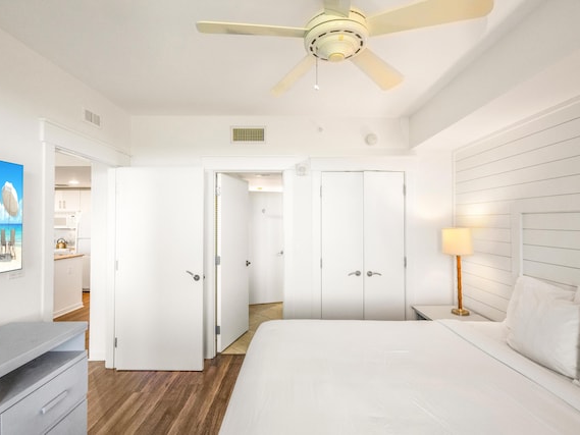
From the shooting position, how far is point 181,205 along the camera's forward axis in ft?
9.23

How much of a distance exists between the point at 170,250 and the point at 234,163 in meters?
1.14

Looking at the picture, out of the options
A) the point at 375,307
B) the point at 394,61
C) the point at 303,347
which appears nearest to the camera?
the point at 303,347

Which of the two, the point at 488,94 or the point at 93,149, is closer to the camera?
the point at 488,94

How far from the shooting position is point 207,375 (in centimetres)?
265

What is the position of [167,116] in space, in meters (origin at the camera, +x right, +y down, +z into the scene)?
(-1.36, -1.13, 3.05)

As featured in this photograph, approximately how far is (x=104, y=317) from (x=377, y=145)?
3.51m

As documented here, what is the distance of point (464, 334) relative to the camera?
5.92ft

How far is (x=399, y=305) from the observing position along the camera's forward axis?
290 centimetres

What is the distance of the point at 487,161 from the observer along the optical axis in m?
2.40

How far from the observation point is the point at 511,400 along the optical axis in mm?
1141

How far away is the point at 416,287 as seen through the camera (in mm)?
2926

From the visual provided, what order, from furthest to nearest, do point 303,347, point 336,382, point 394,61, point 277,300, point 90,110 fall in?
point 277,300, point 90,110, point 394,61, point 303,347, point 336,382

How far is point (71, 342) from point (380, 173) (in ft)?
9.57

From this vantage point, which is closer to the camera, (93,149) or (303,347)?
(303,347)

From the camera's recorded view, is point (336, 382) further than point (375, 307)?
No

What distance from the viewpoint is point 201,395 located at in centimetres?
232

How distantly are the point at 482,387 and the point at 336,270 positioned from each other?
1.75 meters

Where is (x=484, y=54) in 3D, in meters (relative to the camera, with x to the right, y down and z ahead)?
(1.33, -1.11, 1.82)

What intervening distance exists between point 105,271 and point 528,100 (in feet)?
12.8

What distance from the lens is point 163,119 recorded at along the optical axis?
3.04 meters

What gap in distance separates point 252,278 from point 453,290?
3198 mm

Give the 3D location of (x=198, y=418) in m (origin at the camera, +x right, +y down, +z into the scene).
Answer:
(-0.69, 1.51, 2.04)
